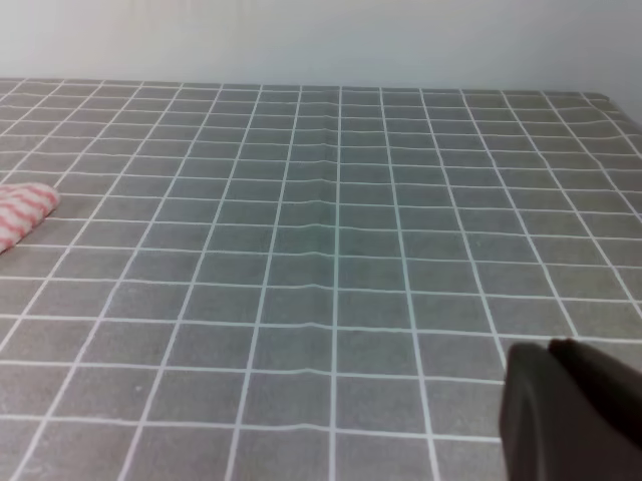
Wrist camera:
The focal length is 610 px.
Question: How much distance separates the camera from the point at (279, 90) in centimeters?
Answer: Approximately 71.8 centimeters.

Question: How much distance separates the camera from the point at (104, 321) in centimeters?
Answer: Approximately 36.4 centimeters.

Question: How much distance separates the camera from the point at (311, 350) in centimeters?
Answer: Approximately 34.4 centimeters.

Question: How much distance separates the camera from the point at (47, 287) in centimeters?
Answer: Approximately 39.1 centimeters.

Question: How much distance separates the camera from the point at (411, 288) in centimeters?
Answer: Approximately 39.5 centimeters.

